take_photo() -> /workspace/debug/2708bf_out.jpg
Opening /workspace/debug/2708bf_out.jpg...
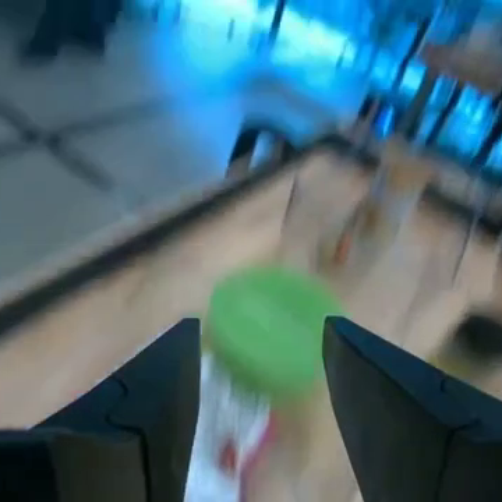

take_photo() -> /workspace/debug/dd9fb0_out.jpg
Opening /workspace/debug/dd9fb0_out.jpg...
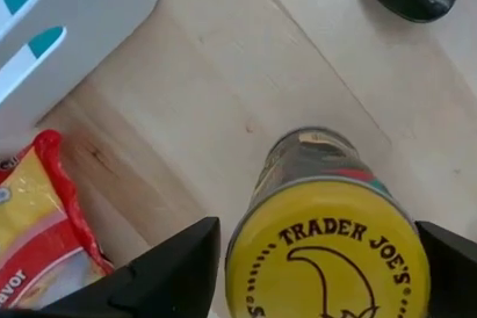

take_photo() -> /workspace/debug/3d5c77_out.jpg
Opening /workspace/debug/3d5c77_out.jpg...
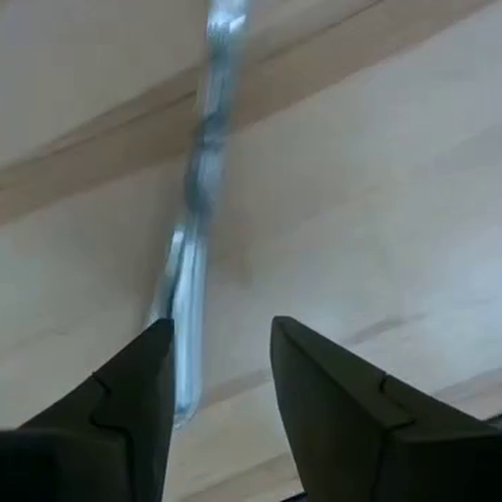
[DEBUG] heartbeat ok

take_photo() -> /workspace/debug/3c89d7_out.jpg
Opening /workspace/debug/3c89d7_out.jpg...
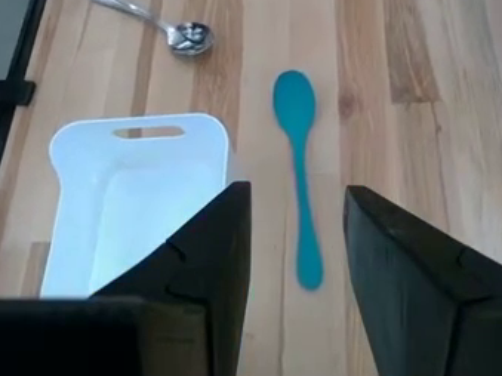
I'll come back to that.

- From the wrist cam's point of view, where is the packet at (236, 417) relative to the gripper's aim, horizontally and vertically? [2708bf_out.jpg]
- Move the gripper 0.5 cm to the left and 13.9 cm down.
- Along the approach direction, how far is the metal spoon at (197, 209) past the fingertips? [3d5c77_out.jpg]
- Roughly 1.1 cm ahead of the tips.
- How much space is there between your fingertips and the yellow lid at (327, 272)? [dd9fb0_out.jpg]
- About 2.7 cm from the yellow lid at (327, 272).
